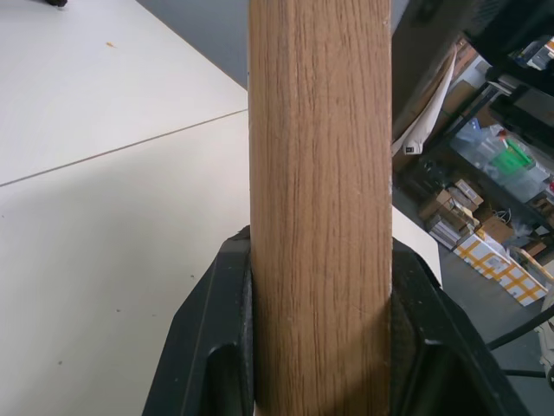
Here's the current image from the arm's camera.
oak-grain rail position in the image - x=321, y=209
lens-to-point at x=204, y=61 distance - 615 mm
